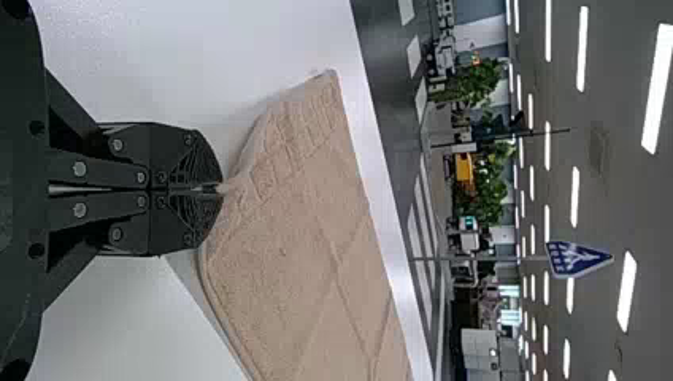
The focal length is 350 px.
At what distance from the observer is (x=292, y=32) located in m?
0.417

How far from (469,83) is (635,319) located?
6.175 metres

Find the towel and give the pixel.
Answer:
(294, 230)

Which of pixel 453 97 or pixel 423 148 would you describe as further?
pixel 453 97

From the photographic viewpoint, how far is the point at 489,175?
11.062 metres

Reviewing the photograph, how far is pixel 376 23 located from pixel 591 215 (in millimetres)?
4631

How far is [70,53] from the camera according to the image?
8.03 inches

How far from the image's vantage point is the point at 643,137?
11.808 feet

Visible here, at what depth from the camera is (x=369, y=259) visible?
1.834 feet

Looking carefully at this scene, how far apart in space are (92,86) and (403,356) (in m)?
0.689

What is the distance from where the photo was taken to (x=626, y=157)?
418.7 cm

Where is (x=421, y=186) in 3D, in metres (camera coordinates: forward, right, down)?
(6.204, 1.526, -0.045)

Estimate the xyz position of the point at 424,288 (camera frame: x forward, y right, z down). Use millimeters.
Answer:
(5853, 1498, 1691)

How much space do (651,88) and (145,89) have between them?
15.094 feet

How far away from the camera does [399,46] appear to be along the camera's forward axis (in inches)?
219.08

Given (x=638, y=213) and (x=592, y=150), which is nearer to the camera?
(x=638, y=213)

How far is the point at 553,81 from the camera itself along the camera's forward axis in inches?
283.22
